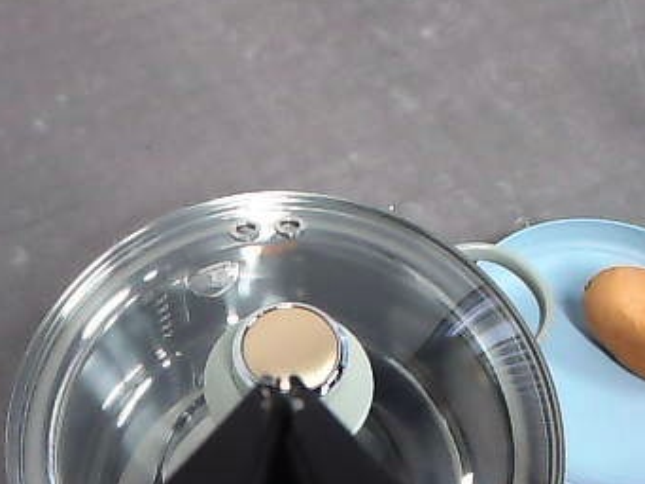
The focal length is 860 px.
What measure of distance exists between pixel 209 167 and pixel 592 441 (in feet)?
1.063

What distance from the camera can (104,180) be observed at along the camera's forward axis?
0.628m

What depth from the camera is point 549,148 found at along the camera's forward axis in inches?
26.29

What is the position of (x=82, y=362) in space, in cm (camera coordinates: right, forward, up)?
(-11.5, 40.6, -5.7)

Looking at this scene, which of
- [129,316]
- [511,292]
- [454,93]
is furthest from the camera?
[454,93]

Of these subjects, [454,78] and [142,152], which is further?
[454,78]

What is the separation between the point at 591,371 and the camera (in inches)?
21.76

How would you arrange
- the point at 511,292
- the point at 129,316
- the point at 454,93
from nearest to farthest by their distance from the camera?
the point at 129,316, the point at 511,292, the point at 454,93

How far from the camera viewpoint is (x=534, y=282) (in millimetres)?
458

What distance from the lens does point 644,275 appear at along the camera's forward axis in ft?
1.768

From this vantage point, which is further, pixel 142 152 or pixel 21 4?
pixel 21 4

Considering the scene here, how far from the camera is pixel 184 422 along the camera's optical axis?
0.445 meters

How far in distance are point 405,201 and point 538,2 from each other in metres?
0.261

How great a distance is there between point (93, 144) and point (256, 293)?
0.259 m

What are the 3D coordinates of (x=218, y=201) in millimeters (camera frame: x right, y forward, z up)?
(-55, 449, 21)

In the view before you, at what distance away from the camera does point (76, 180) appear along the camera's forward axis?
0.627m

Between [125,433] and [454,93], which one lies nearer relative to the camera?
[125,433]

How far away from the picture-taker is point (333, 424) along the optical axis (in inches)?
4.38

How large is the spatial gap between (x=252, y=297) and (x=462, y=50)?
36.9 centimetres

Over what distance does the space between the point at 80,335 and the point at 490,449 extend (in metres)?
0.202

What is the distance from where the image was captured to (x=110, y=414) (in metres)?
0.419

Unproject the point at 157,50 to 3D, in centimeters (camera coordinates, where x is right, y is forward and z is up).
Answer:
(-13.8, 71.1, 16.1)

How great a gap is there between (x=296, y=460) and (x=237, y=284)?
0.351 m
